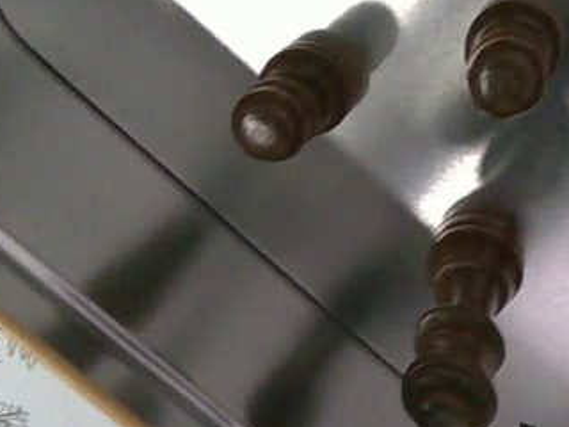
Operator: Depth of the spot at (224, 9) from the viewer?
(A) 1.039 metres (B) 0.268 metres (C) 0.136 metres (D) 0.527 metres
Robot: C
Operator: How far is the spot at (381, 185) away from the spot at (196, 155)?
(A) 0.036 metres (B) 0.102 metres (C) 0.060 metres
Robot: A
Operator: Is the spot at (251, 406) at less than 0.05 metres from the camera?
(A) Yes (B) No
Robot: B
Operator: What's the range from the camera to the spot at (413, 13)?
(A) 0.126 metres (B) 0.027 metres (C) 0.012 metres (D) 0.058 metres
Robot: A
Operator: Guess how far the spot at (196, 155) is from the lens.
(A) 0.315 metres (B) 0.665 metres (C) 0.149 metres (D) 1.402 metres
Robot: C
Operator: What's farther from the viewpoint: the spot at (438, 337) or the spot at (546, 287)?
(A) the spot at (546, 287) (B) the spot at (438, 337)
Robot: A
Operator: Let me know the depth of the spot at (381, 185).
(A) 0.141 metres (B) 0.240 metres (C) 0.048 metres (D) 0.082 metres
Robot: A
